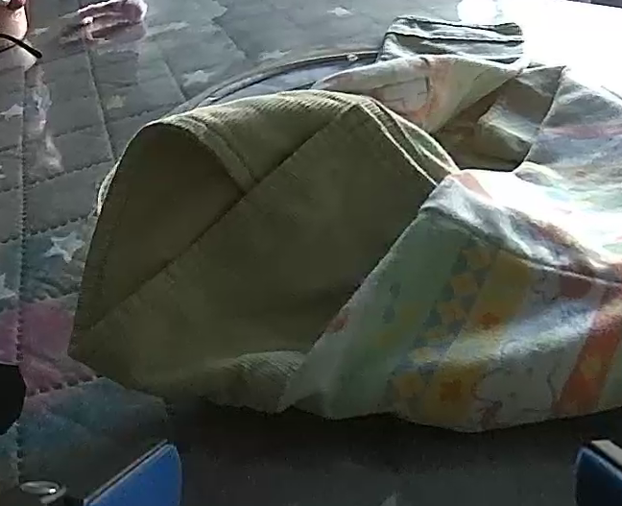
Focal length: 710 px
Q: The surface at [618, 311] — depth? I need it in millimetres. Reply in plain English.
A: 208 millimeters from the camera.
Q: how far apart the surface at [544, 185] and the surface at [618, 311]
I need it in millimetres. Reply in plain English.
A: I'd say 104 millimeters.
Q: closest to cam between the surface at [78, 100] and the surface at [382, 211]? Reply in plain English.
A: The surface at [382, 211], I think.
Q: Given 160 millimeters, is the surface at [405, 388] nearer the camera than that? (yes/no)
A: No
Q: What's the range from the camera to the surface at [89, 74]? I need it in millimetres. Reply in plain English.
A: Estimated at 500 millimeters.
